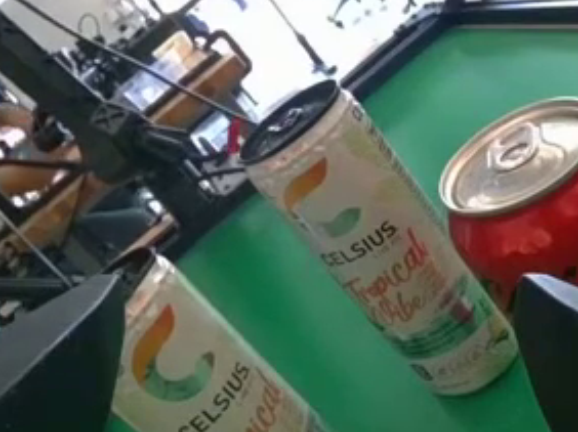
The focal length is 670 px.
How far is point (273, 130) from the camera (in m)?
0.289
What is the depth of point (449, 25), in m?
0.777
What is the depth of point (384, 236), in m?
0.286
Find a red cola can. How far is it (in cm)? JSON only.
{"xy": [556, 199], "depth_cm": 19.2}
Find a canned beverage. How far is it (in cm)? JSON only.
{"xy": [324, 168], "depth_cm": 27.1}
